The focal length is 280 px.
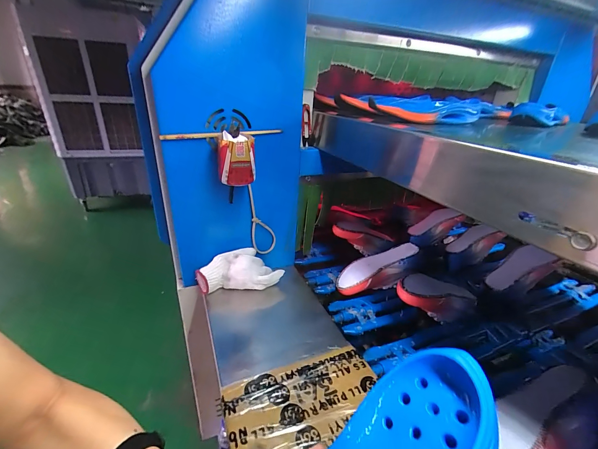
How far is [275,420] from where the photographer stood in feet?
1.33

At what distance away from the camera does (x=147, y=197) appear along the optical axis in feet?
8.36

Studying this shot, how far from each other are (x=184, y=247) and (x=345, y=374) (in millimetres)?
435

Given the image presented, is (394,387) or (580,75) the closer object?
(394,387)

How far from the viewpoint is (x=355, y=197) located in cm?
82.7

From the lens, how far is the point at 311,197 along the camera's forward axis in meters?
0.74

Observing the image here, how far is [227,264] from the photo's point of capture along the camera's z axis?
0.63 m

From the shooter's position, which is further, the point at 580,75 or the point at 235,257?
the point at 580,75

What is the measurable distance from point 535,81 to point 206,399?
1.39m

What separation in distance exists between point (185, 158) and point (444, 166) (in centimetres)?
84.3

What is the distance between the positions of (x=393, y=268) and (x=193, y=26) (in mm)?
684

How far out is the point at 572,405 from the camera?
400mm

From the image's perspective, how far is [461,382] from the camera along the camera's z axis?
0.21 meters

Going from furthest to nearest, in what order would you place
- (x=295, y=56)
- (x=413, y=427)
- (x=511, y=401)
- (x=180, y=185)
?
(x=180, y=185), (x=295, y=56), (x=511, y=401), (x=413, y=427)

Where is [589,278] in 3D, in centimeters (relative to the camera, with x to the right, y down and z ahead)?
(81.4, 15.1, 79.7)

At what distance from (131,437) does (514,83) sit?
3.929ft

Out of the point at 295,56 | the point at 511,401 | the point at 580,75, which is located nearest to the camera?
the point at 511,401

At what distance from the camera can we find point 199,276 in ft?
2.05

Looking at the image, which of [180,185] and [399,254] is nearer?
[180,185]

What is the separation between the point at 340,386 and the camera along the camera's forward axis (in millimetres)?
454

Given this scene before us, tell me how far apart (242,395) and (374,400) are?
0.27 metres

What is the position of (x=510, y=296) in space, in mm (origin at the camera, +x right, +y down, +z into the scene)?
(506, 171, 680)

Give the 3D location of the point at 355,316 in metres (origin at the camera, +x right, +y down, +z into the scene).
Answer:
(0.126, 0.206, 0.638)
